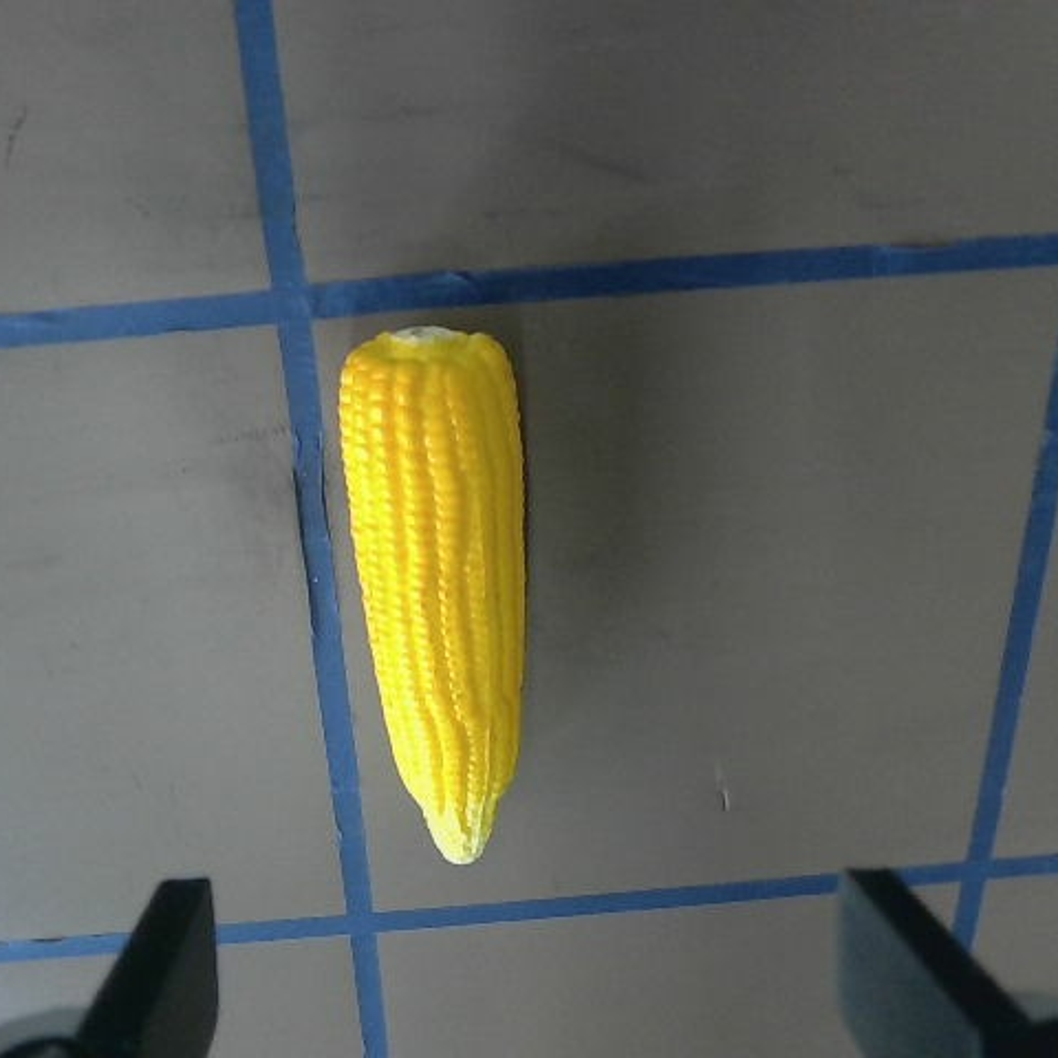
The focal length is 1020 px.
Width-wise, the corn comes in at 2 inches.
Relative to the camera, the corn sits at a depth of 11 inches.
